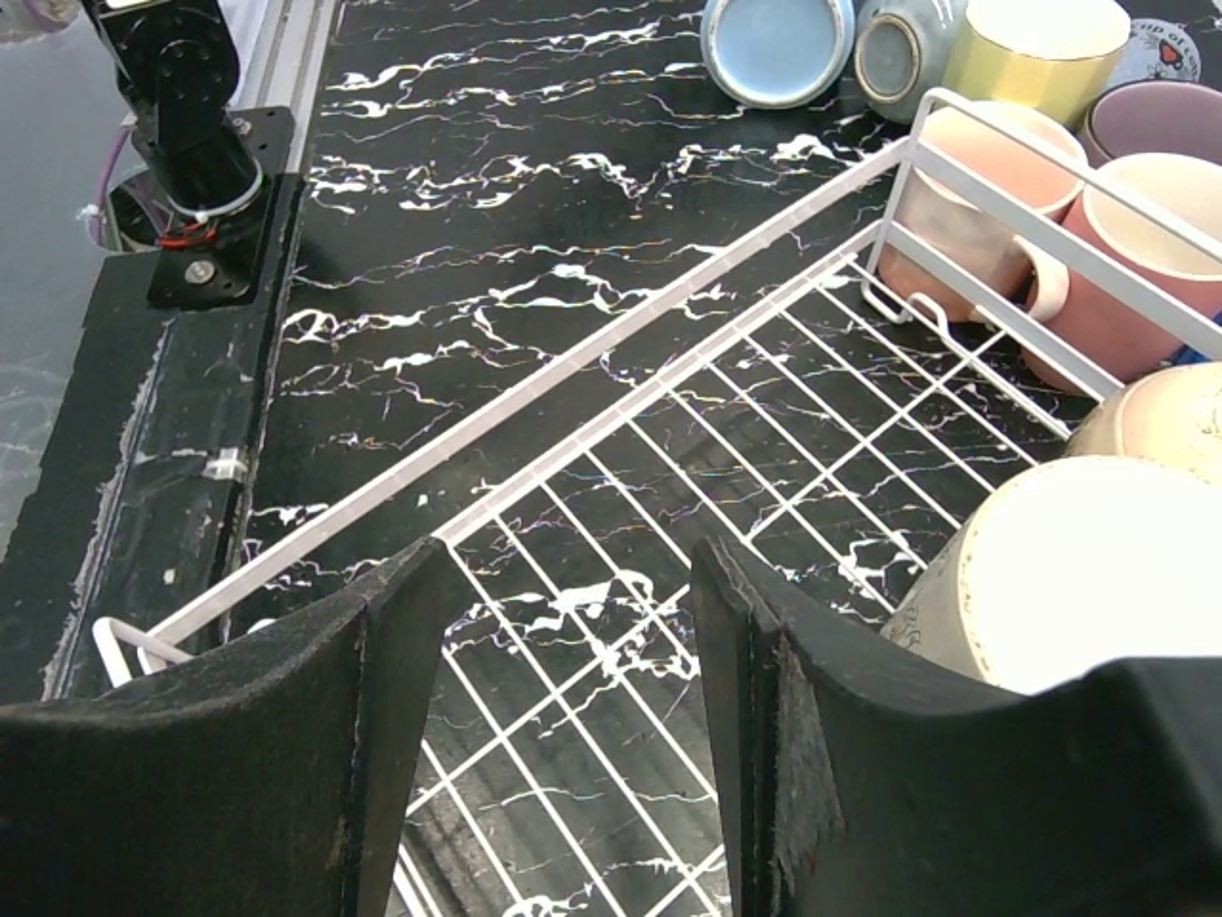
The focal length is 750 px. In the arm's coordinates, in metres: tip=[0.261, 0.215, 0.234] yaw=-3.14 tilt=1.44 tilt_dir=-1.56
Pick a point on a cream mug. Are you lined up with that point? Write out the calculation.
Cream mug: pixel (1089, 574)
Where the gripper would land if lowered vertically: (613, 762)
Gap right in the picture ≈ 0.135 m
Gap up in the picture ≈ 0.015 m
Picture right, in the arm's axes = (cos(yaw), sin(yaw)) = (cos(-3.14), sin(-3.14)) = (-1.000, -0.002)
Picture up, in the arm's axes = (-sin(yaw), cos(yaw)) = (0.002, -1.000)
Move = gap right · picture right + gap up · picture up = 0.135 · (-1.000, -0.002) + 0.015 · (0.002, -1.000) = (-0.135, -0.015) m
New position = tip + move = (0.261, 0.215) + (-0.135, -0.015) = (0.126, 0.200) m
Length of the move = √((-0.135)² + (-0.015)²) = 0.136 m
Lined up (within 0.02 m)? 0.136 ≥ 0.02, so no
